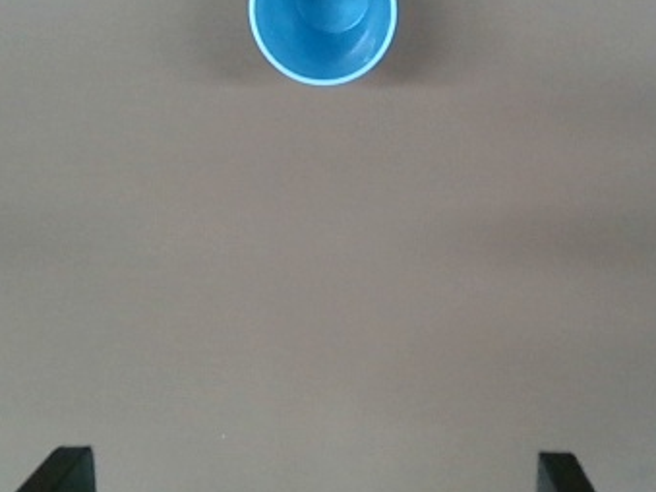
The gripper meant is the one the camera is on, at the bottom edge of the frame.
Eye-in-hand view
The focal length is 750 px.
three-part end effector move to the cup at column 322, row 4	19 mm to the left / 147 mm up / 350 mm forward
